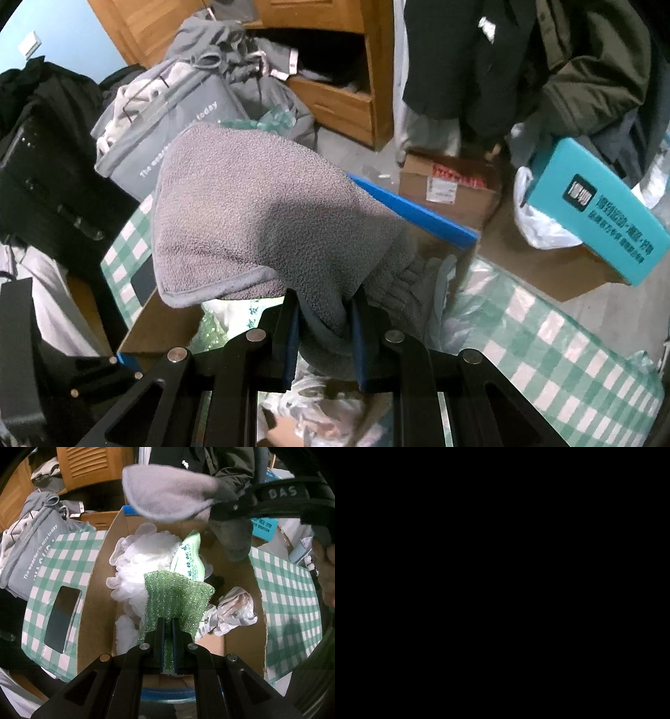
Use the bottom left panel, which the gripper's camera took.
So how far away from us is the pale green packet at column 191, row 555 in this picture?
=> Estimated at 15.7 cm.
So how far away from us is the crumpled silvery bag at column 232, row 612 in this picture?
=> Estimated at 16.5 cm.
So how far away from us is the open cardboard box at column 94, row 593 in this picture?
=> Estimated at 15.3 cm.
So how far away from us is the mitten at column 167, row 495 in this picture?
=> Estimated at 7.9 cm.
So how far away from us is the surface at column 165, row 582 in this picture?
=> Estimated at 13.7 cm.
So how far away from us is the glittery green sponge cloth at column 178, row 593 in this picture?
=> Estimated at 13.6 cm.
